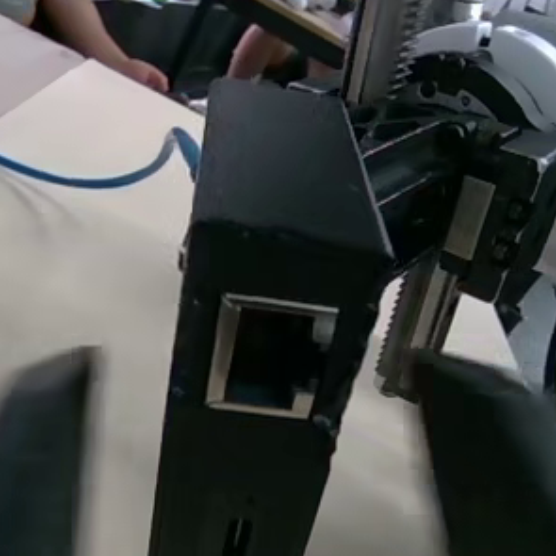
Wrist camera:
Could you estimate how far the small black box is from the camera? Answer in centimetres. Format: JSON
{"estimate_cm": 8.3}
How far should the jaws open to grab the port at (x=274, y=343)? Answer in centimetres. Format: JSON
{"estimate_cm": 1.3}
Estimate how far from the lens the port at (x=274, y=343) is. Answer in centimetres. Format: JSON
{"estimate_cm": 8.8}
